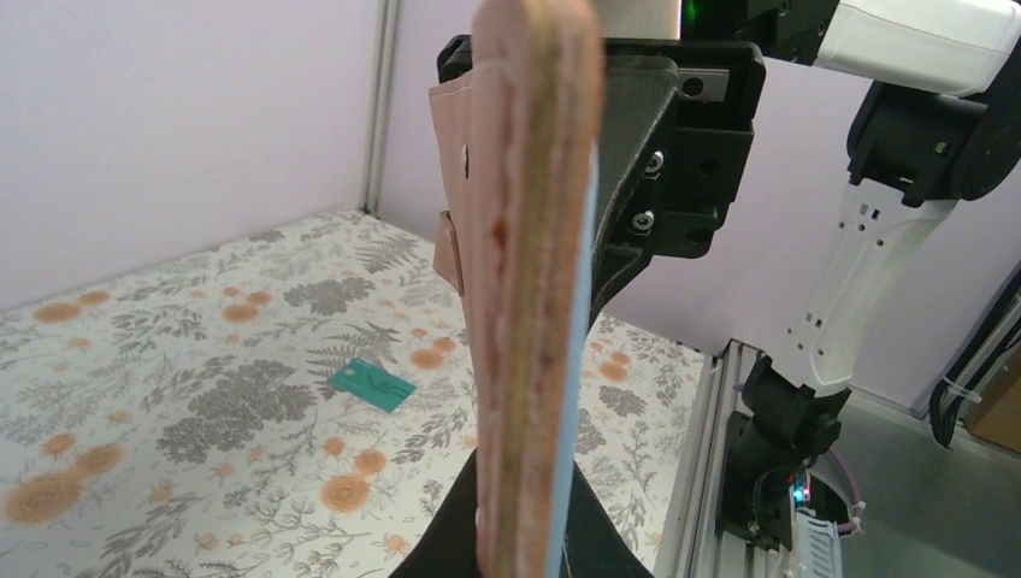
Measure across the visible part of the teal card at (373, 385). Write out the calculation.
Real size ≈ 8.2 cm
Edges: (340, 370), (404, 399)
Size in the image = sqrt((404 - 340)^2 + (399 - 370)^2) = 70 px
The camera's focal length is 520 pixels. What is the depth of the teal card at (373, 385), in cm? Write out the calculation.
Depth = focal length * real size / size in the image = 520 * 8.2 / 70 = 60.9 cm
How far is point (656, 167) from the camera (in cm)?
15.0
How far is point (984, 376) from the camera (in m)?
0.706
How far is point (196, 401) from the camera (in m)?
0.505
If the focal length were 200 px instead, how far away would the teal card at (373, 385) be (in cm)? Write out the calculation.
Depth = focal length * real size / size in the image = 200 * 8.2 / 70 = 23.4 cm
